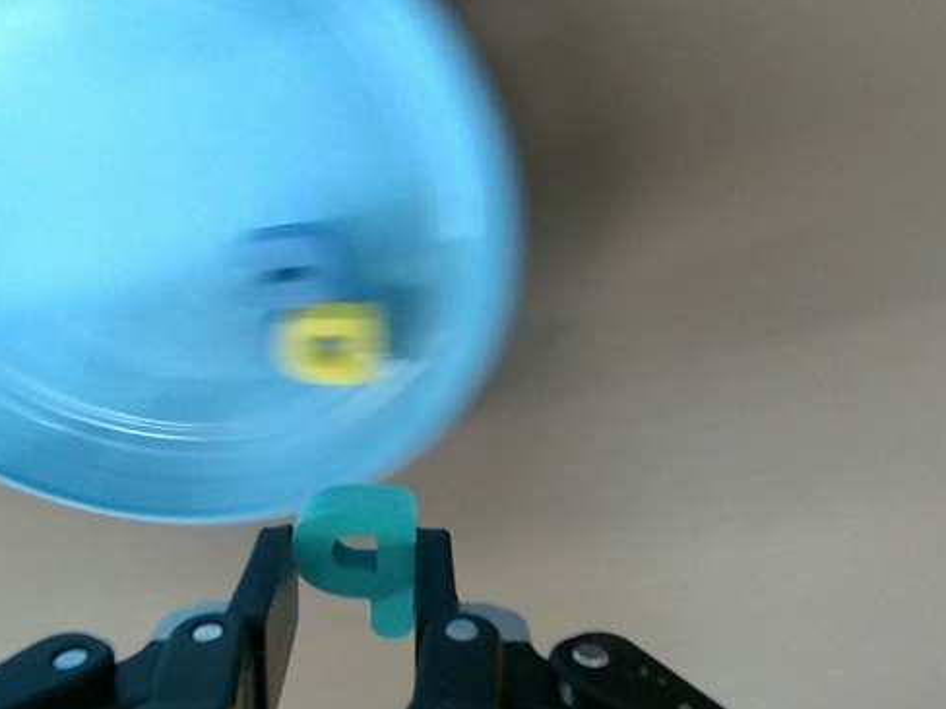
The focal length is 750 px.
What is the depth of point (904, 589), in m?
0.268
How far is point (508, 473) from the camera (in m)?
0.250
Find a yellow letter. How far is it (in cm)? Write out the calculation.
Location: (332, 343)
Edges: (272, 343), (386, 343)
Apparent size = 386 - 272 = 114 px
Actual size: about 3.3 cm
Distance from the camera = focal length * actual size / apparent size = 750 * 3.3 / 114 = 21.7 cm
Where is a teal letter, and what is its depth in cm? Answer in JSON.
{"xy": [357, 551], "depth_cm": 15.3}
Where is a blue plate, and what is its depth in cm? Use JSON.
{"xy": [66, 105], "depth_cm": 18.6}
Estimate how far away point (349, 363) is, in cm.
20.8
